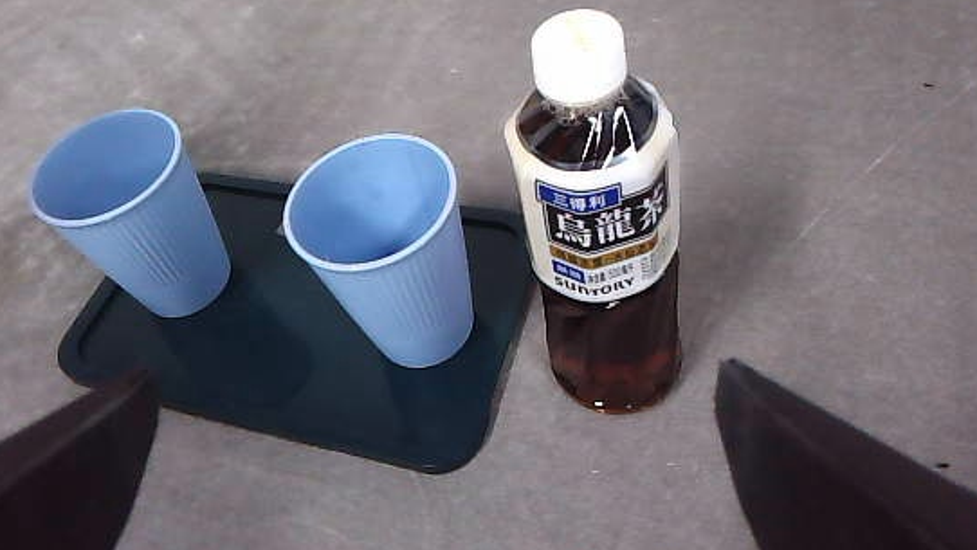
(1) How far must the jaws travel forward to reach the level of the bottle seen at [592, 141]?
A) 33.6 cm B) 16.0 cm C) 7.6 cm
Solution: B)
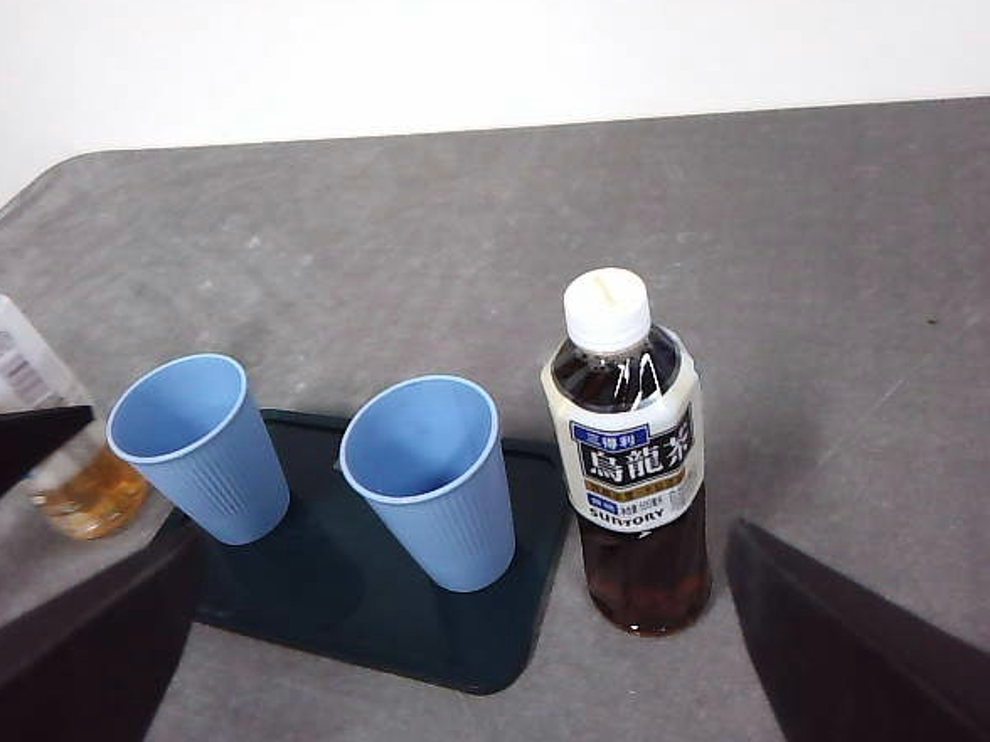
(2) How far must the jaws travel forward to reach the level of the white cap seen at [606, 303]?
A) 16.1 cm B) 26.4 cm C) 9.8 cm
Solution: A)
